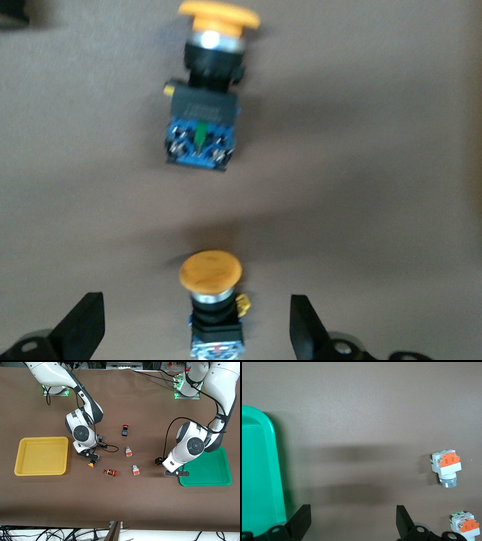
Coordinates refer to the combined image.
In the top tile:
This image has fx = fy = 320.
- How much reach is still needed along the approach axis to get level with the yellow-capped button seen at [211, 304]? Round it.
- 1 inch
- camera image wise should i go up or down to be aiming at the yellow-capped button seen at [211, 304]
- Down
